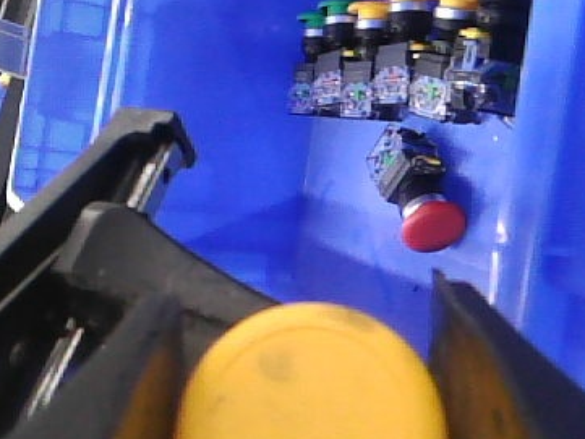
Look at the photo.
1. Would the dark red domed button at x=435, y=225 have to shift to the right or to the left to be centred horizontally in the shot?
Left.
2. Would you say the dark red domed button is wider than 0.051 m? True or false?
False.
